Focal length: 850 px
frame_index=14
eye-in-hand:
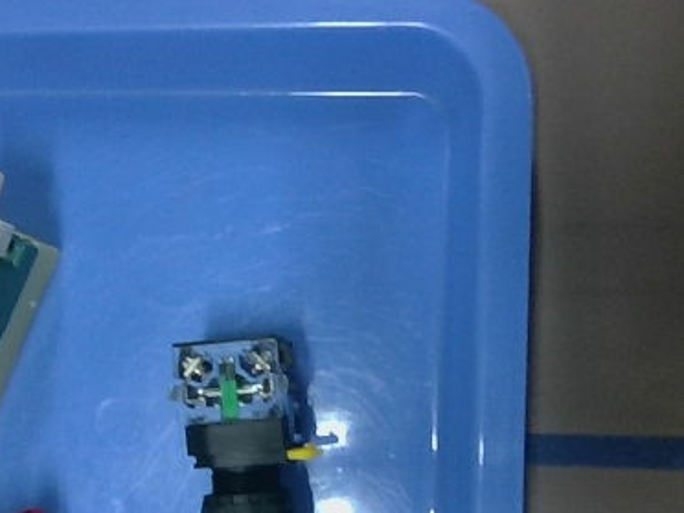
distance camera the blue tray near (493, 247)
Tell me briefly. Close to 25.1 cm.
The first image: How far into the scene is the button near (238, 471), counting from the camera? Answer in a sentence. I'd estimate 25.4 cm.
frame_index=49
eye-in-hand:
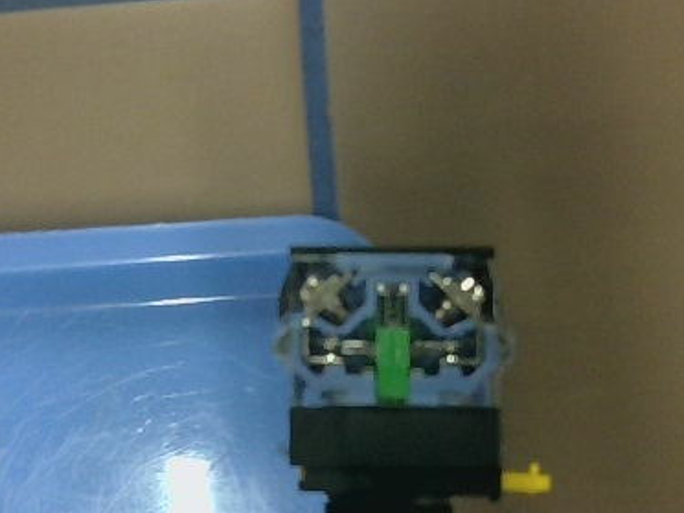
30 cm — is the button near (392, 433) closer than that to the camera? yes
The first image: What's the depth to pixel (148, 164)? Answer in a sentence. I'd estimate 29.4 cm.
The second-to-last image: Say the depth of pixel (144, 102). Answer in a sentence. It's about 29.7 cm away.
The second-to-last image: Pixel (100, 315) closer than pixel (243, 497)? no
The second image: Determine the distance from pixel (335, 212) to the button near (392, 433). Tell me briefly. Roughly 19.2 cm.
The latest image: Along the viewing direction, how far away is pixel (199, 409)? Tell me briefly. Maybe 32.3 cm.
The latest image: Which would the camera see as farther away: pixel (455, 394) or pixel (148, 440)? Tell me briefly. Farther: pixel (148, 440)
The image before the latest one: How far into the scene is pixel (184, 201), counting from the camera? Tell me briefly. Maybe 29.1 cm.
